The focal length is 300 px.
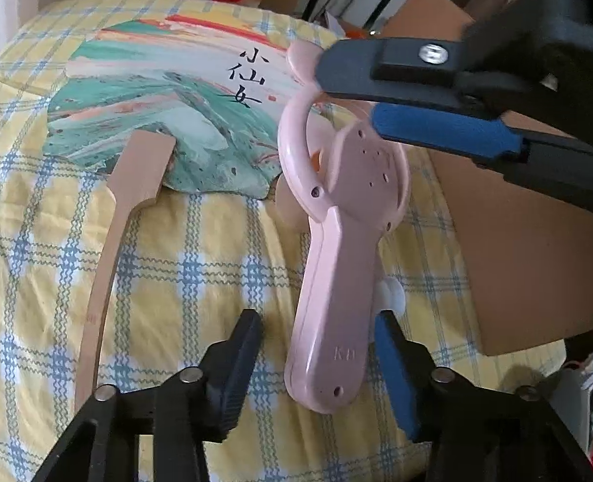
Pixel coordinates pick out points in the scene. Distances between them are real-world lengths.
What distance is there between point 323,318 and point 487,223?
0.15m

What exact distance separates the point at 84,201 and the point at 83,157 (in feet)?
0.08

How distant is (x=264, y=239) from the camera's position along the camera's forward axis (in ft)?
0.47

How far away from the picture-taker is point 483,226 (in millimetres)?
187

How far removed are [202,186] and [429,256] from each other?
147 millimetres

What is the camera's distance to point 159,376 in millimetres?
101

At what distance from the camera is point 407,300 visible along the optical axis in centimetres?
16.4

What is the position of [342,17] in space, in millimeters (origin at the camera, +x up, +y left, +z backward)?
(793, -149, -847)

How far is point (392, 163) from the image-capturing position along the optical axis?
0.511ft

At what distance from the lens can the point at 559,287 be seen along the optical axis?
0.13 meters

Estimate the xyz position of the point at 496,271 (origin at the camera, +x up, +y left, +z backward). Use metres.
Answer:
(-0.021, -0.136, -0.173)

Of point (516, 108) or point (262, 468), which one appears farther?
point (262, 468)

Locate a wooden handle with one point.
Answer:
[110,238]

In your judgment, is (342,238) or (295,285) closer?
(342,238)

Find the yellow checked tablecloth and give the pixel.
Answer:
[28, 269]

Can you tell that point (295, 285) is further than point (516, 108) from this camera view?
Yes

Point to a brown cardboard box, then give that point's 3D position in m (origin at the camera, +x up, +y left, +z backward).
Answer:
(515, 229), at (0.008, -0.144, -0.161)

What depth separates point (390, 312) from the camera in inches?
4.44

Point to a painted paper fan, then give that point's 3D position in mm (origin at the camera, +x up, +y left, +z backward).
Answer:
(183,112), at (74, 66, -155)

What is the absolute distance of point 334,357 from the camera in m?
0.11

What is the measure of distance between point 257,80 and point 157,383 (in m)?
0.19
